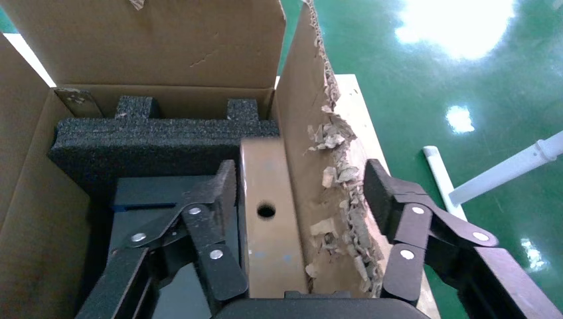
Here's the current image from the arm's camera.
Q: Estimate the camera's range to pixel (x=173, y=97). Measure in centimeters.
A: 36.9 centimeters
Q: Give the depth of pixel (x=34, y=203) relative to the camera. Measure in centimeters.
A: 29.8 centimeters
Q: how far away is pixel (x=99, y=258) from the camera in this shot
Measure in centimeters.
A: 43.1 centimeters
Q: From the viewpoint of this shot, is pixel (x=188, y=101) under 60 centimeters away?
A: yes
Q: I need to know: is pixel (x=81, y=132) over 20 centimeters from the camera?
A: yes
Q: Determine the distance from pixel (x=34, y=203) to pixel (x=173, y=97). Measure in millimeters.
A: 187 millimeters
